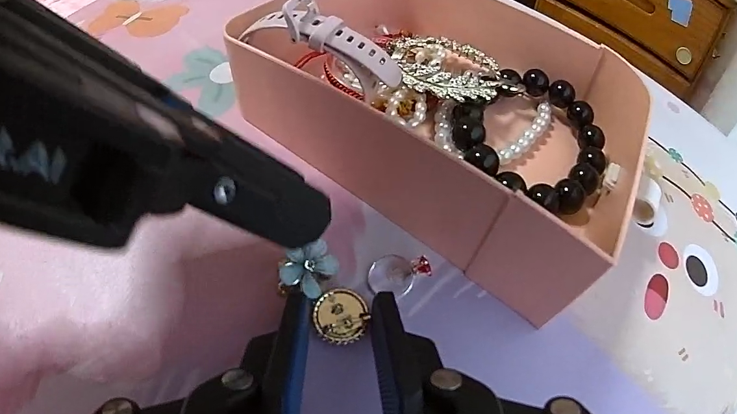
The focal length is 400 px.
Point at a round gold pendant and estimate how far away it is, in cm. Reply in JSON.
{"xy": [339, 313], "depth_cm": 12.4}
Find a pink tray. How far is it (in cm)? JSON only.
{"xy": [537, 261], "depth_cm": 10.7}
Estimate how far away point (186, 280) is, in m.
0.136
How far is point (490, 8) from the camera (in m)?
0.189
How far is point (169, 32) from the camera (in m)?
0.247
